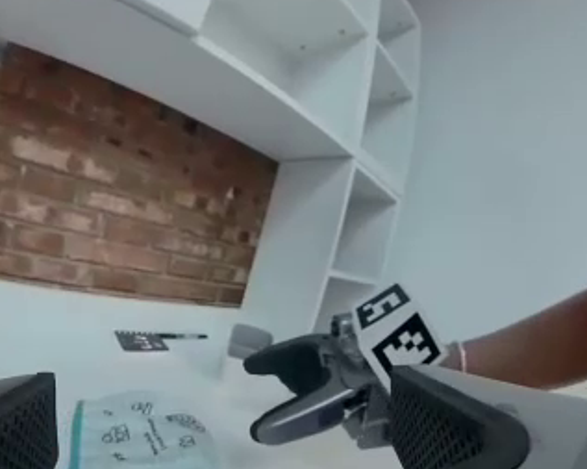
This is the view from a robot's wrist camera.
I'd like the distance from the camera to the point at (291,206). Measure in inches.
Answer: ~27.7 in
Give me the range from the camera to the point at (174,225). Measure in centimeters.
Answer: ~65.6 cm
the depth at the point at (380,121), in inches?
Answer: ~35.4 in
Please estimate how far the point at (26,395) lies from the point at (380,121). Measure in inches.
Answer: ~39.9 in
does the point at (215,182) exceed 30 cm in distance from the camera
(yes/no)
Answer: yes
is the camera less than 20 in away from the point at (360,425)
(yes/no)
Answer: yes
